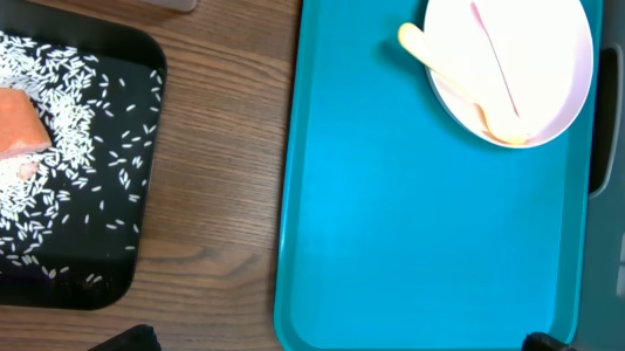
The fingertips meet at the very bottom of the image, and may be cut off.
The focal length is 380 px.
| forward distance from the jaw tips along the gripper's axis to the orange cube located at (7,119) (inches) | 6.7 |
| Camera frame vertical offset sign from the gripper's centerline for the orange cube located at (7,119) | up |
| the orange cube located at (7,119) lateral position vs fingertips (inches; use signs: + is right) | -8.4 |
